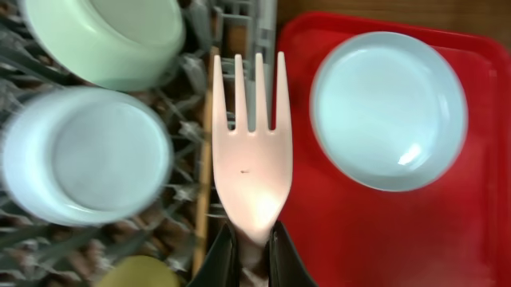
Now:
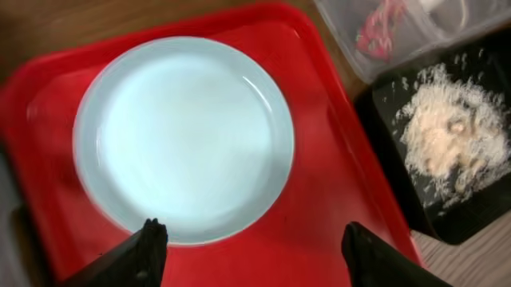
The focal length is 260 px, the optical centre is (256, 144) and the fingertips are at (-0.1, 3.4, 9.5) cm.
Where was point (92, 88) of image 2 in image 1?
[338, 47]
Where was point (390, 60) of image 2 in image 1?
out of view
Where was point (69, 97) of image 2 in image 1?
[315, 47]
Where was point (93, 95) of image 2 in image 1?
[337, 52]
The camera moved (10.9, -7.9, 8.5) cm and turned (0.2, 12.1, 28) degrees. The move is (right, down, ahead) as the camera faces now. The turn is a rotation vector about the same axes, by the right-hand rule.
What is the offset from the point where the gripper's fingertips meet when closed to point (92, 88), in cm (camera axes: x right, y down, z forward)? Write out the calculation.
Match in image 1: (338, 47)
Lens distortion: small
Corrected for the turn = (338, 47) rotated by (-0.2, -12.1, -28) degrees = (230, 37)
Disparity in x = 230 - 92 = 138 px
Pixels from centre = 230 - 256 = -26 px
Depth = (focal length * move right - pixels from centre * move ahead) / disparity = (260 * 10.9 - (-26) * 8.5) / 138 = (2834 - (-221)) / 138 = 3055 / 138 = 22.1 cm
Right of the camera: about -14.1 cm
Down from the camera: about -4.9 cm
From the fingertips = (right, down, depth) - fingertips = (-14.1, -4.9, 22.1) - (-0.1, 3.4, 9.5) = (-14.0, -8.3, 12.6) cm
Between the fingers? no
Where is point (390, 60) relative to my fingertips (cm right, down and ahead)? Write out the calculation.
Match in image 1: out of view, so can't triangulate
Depth by eye: about 27.7 cm
Right of the camera: about 14.4 cm
Down from the camera: about -9.1 cm
From the fingertips = (right, down, depth) - fingertips = (14.4, -9.1, 27.7) - (-0.1, 3.4, 9.5) = (14.5, -12.5, 18.2) cm
Between the fingers? no
